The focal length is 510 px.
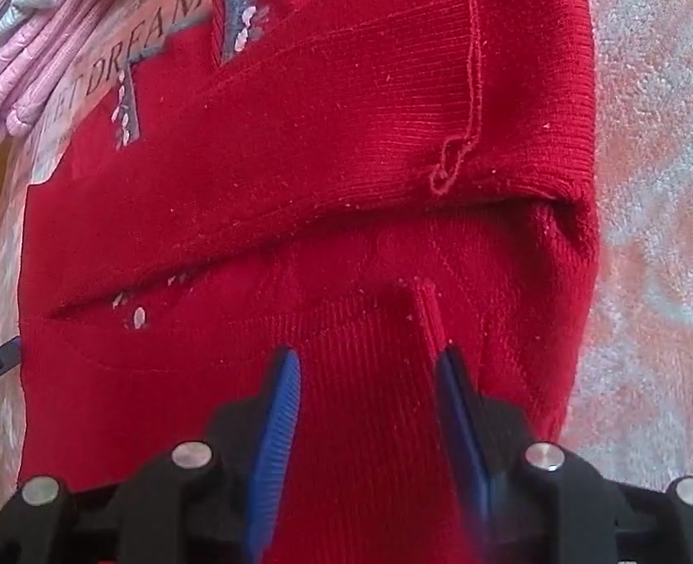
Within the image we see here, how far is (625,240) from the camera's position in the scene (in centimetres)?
12.6

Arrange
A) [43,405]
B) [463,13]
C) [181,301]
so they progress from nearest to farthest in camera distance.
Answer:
[463,13] → [181,301] → [43,405]

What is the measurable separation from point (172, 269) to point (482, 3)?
18.0 cm

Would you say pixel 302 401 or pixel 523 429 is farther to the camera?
pixel 302 401

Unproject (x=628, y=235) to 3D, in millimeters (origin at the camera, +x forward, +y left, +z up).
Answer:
(126, -78, 12)

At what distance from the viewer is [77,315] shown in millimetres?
318

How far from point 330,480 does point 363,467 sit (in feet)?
0.046

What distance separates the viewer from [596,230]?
0.128 metres

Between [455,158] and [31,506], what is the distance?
14.0 centimetres

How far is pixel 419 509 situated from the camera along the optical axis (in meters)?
0.143

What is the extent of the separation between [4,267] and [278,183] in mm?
554

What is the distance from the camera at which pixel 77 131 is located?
41.2cm

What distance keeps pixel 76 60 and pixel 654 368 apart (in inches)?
24.40

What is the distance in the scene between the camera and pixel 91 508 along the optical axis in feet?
0.247

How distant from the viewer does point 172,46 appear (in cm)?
31.3

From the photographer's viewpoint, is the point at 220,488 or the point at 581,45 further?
the point at 581,45

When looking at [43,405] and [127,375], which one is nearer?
[127,375]

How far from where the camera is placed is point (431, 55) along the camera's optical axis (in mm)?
161

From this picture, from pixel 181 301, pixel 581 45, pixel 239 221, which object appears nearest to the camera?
pixel 581 45

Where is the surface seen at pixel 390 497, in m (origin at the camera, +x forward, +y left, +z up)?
(0.149, -0.013, -0.068)

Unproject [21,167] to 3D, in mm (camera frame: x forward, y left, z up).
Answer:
(582, 448, 146)

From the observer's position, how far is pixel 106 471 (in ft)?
0.844

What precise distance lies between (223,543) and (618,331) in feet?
0.361
